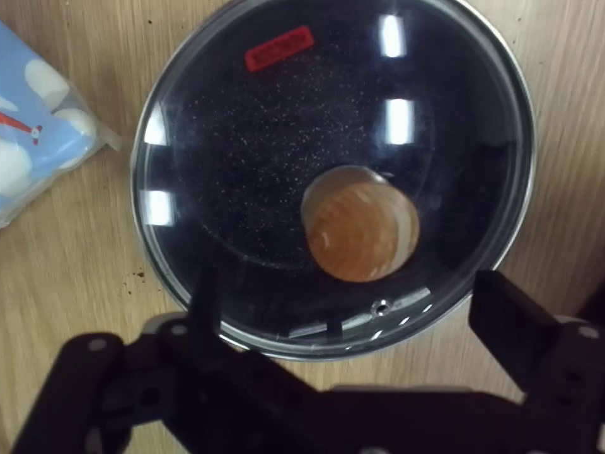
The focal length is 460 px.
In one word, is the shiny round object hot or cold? Unknown
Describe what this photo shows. A dark, shiny round lid with a metal rim and a brown knob on top sits on a wooden surface. Part of a blue and white plastic package is at the left edge. The black jaws of a gripper reach in from the bottom of the view.
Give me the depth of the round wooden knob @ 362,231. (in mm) 142mm
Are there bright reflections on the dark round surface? Yes, several bright patches of light are reflected on it.
